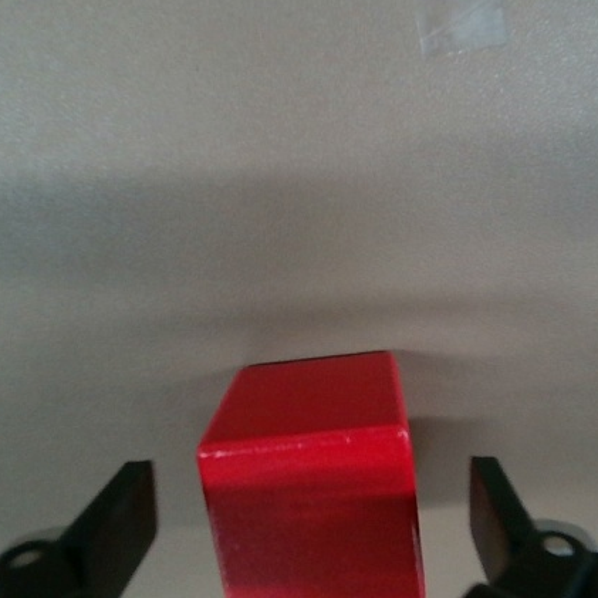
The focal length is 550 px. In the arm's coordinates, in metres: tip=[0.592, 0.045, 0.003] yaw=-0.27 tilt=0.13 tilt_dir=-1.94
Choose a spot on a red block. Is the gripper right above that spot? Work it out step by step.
Red block: at (313, 485)
Where the gripper would land: (315, 471)
Error right in the picture ≈ 0.003 m
Error up in the picture ≈ 0.020 m (measured parallel to the ground, though from here the point appears below the landing spot)
Picture right, in the arm's axes = (cos(yaw), sin(yaw)) = (cos(-0.27), sin(-0.27)) = (0.964, -0.267)
Picture up, in the arm's axes = (-sin(yaw), cos(yaw)) = (0.267, 0.964)
Move = error right × picture right + error up × picture up = 0.003 × (0.964, -0.267) + 0.020 × (0.267, 0.964) = (0.008, 0.018) m
Target = tip + move = (0.592, 0.045) + (0.008, 0.018) = (0.600, 0.063) m
Length of the move = √(0.008² + 0.018²) = 0.01970 m
Lined up (within 0.02 m)? 0.01970 < 0.02, so yes
